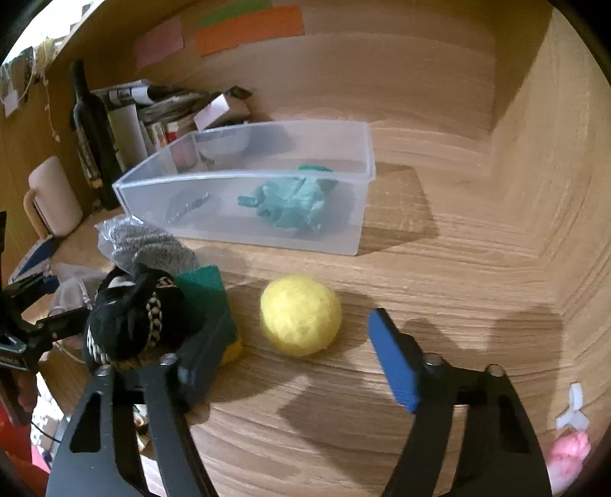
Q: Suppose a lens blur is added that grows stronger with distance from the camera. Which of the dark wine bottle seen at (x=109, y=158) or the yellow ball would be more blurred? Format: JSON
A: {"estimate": "the dark wine bottle"}
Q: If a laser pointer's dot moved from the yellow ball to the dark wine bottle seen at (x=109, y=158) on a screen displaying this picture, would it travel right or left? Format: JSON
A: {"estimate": "left"}
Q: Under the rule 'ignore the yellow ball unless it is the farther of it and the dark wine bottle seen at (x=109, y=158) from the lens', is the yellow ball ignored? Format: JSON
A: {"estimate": "yes"}
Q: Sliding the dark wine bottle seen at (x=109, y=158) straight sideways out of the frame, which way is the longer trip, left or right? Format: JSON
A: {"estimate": "right"}
